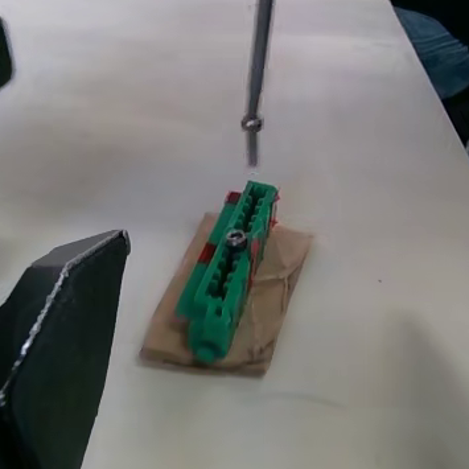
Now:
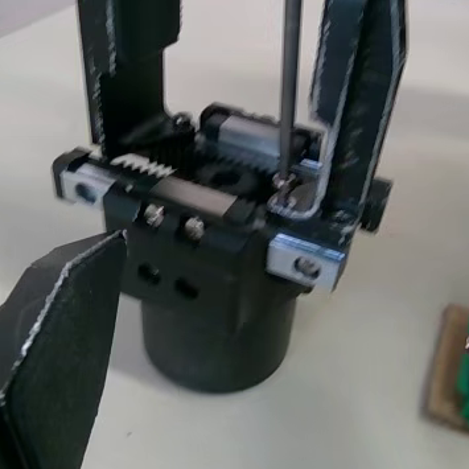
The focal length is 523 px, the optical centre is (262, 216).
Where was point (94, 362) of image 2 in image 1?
on the gripper
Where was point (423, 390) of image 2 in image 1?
[143, 323]
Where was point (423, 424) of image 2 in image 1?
[131, 370]
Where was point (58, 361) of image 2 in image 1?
on the gripper
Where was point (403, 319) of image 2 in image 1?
[138, 237]
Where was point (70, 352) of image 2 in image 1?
on the gripper
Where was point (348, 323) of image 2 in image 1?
hidden
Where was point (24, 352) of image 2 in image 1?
on the gripper
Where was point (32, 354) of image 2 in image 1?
on the gripper
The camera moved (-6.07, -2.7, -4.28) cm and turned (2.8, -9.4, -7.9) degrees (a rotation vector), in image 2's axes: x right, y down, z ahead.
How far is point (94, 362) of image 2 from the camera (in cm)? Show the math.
Same point in image 1: it moves with the camera, so can't triangulate
Depth ≈ 8.2 cm
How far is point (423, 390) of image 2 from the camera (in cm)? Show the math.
Same point in image 1: (143, 323)
Lens distortion: small
With the camera's turn undone = (143, 323) rotated by (-2.8, 9.4, 7.9) degrees = (215, 335)
Disparity in x = 215 - 423 = -208 px
Pixels from centre = 215 - 262 = -47 px
Depth = (focal length * move right - pixels from centre * move ahead) / disparity = (523 * (-6.07) - (-47) * (-4.28)) / (-208) = (-3174.61 - 201.16) / (-208) = -3375.77 / (-208) = 16.2 cm
